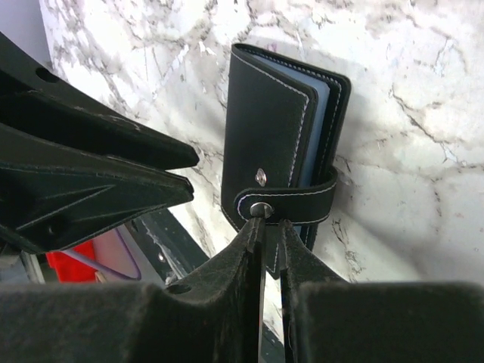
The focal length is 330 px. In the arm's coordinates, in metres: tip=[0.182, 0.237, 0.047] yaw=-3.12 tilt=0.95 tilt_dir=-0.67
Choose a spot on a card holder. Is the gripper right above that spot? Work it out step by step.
Card holder: at (286, 94)
Where the gripper would land: (323, 204)
Gap right in the image ≈ -0.001 m
Gap up in the image ≈ 0.056 m
Image right, in the arm's axes = (cos(yaw), sin(yaw)) = (cos(-3.12), sin(-3.12)) = (-1.000, -0.022)
Image up, in the arm's axes = (-sin(yaw), cos(yaw)) = (0.022, -1.000)
Move = gap right · image right + gap up · image up = -0.001 · (-1.000, -0.022) + 0.056 · (0.022, -1.000) = (0.002, -0.056) m
Target = tip + move = (0.182, 0.237) + (0.002, -0.056) = (0.184, 0.181) m
Length of the move = √(0.002² + (-0.056)²) = 0.056 m
Lined up (within 0.02 m)? 0.056 ≥ 0.02, so no
